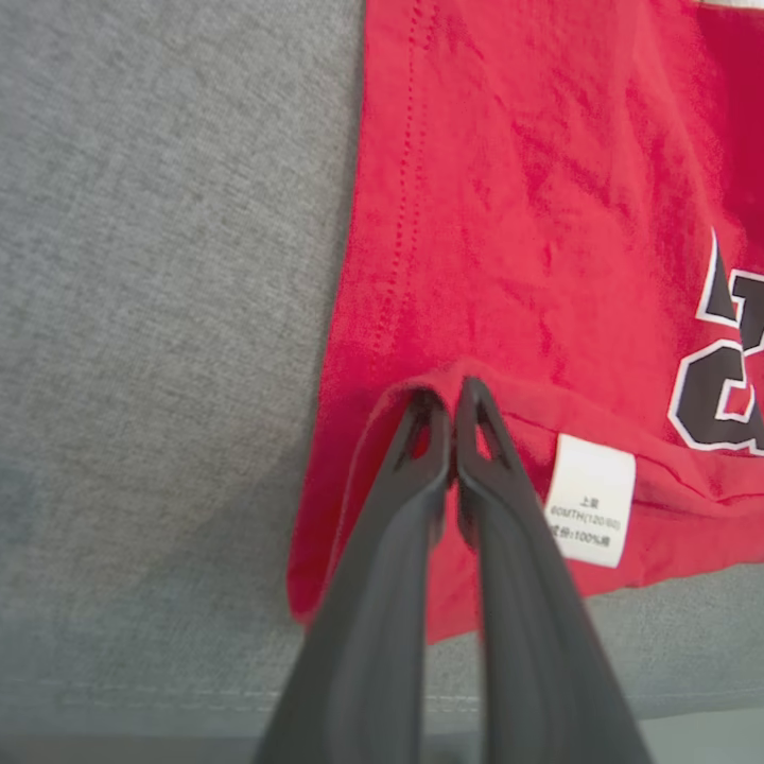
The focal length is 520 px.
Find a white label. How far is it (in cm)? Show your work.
Location: (590, 514)
Endpoints: (578, 560), (600, 445)
Span in pixels = sqrt((600 - 578)**2 + (560 - 445)**2) = 117 px
Real span ~ 3.2 cm
Depth = focal length * real span / span in pixels = 520 * 3.2 / 117 = 14.2 cm
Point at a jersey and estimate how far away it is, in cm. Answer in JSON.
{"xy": [539, 212], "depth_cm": 15.0}
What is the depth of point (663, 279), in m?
0.19
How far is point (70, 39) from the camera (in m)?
0.09
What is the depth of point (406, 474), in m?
0.08
